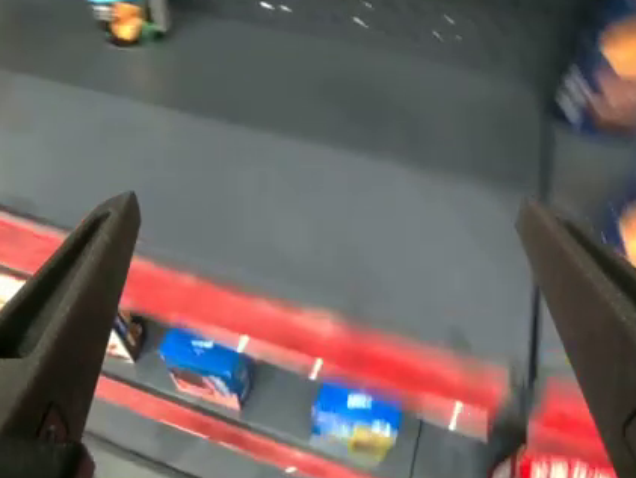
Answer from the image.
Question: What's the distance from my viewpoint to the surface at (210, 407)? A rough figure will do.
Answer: Seen from the camera, the surface at (210, 407) lies at a depth of 68 cm.

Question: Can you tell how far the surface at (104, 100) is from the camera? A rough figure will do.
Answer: In camera coordinates, the surface at (104, 100) has a depth of 42 cm.

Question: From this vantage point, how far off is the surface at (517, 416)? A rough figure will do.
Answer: The camera is separated from the surface at (517, 416) by 30 cm.

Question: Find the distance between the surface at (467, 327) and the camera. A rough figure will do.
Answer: From the viewpoint of this photo, the surface at (467, 327) is 31 cm away.

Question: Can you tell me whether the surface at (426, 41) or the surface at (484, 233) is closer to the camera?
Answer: Measured from the camera, the closer of the surface at (426, 41) and the surface at (484, 233) is the surface at (484, 233).

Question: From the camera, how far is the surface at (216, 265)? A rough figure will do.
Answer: The surface at (216, 265) lies at roughly 33 cm from the camera.

